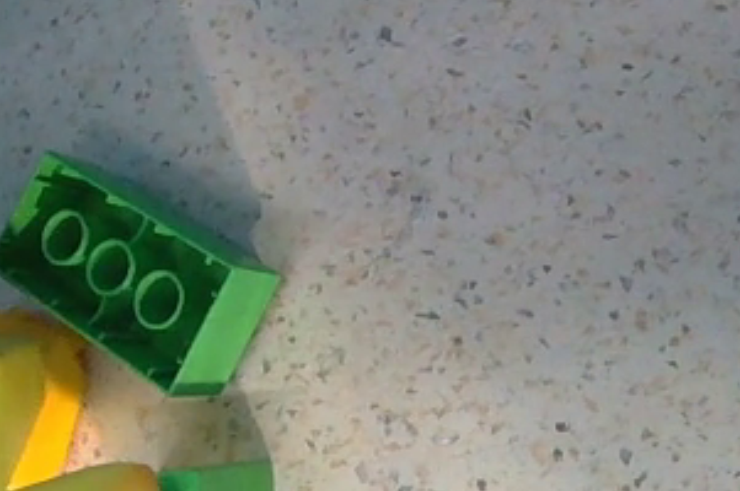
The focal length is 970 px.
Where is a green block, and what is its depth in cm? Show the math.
Pixel: (161, 293)
Edges: (95, 343), (168, 212)
Size in the image = √((168 - 95)² + (343 - 212)²) = 150 px
Real size ≈ 3.4 cm
Distance from the camera = focal length × real size / size in the image = 970 × 3.4 / 150 = 22.0 cm
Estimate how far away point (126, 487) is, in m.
0.085
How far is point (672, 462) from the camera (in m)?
0.191
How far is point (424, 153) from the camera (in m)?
0.223
